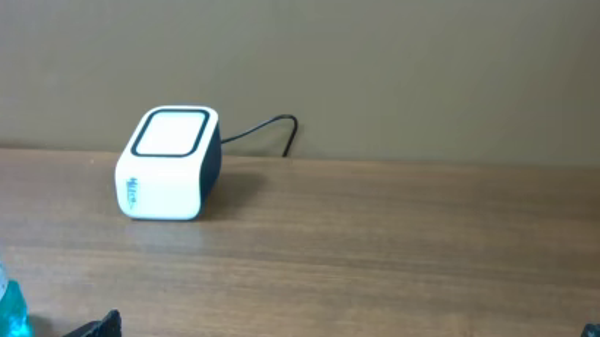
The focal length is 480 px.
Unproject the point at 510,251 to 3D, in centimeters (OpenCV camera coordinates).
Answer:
(19.7, 7.8, 42.7)

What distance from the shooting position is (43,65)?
0.668 metres

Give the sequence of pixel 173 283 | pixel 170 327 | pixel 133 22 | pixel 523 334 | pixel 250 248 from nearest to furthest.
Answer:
pixel 523 334
pixel 170 327
pixel 173 283
pixel 250 248
pixel 133 22

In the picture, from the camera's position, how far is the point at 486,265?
0.411 metres

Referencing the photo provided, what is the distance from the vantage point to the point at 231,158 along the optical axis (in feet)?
2.148

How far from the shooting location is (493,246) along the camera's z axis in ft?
1.432

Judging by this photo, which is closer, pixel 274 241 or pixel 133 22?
pixel 274 241

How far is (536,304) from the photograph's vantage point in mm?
362

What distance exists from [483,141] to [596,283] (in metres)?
0.256

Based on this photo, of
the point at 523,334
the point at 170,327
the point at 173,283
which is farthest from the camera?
the point at 173,283

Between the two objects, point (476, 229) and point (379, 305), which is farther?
point (476, 229)

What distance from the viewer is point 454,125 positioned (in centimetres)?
59.4

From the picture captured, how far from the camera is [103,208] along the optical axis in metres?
0.544

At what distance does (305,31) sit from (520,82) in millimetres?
270

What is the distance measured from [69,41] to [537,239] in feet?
2.015

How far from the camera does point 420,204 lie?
0.517 meters

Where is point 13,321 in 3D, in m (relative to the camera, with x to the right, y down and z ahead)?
(-0.202, 0.109, 0.356)

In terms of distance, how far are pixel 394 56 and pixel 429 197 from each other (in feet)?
0.582

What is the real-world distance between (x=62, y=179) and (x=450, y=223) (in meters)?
0.474

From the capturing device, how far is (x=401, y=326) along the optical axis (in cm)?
35.3

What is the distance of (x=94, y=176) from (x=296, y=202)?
0.882ft

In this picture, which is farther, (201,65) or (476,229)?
(201,65)

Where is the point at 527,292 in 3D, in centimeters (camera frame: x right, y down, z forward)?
(18.9, 10.3, 37.5)
